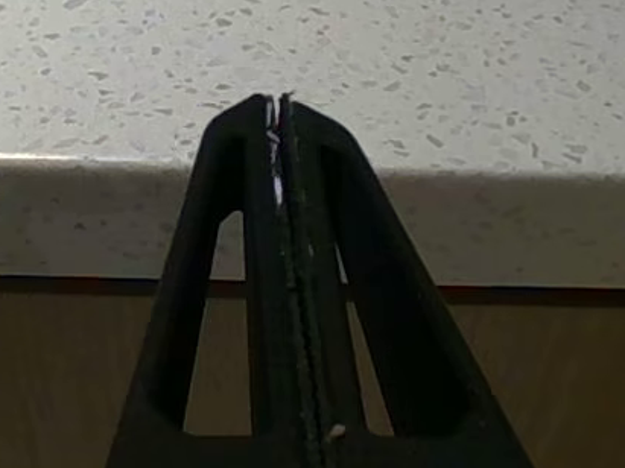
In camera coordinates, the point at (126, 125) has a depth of 22.8cm.
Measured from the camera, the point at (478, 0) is 27.6cm away.
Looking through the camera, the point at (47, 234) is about 22.9cm away.
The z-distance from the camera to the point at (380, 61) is 25.4cm.
